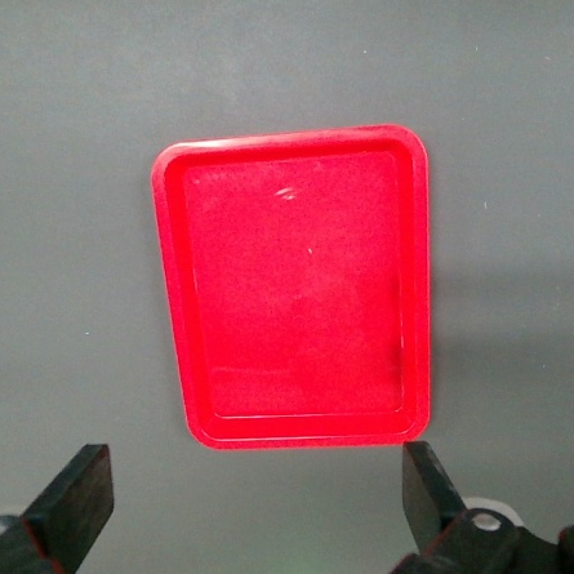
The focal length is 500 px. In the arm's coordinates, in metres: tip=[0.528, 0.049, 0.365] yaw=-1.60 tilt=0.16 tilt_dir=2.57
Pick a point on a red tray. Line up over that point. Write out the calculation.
Red tray: at (297, 287)
Going straight down, the gripper lands at: (310, 266)
Error right in the image ≈ -0.014 m
Error up in the image ≈ -0.021 m
Image right, in the arm's axes = (cos(yaw), sin(yaw)) = (cos(-1.60), sin(-1.60)) = (-0.029, -1.000)
Image up, in the arm's axes = (-sin(yaw), cos(yaw)) = (1.000, -0.029)
Move = error right · image right + error up · image up = -0.014 · (-0.029, -1.000) + (-0.021) · (1.000, -0.029) = (-0.021, 0.015) m
Target = tip + move = (0.528, 0.049) + (-0.021, 0.015) = (0.507, 0.064) m
Length of the move = √((-0.021)² + 0.015²) = 0.026 m
Lined up to begin with (within 0.02 m)? 0.026 ≥ 0.02, so no
